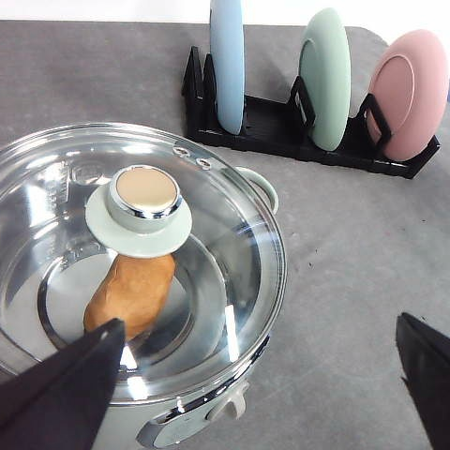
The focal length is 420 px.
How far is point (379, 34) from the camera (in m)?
1.186
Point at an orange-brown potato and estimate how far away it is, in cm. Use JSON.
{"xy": [133, 291], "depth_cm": 33.2}
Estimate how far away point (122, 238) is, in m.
0.281
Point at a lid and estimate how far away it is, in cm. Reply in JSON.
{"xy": [31, 262], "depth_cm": 37.1}
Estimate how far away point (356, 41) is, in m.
1.061
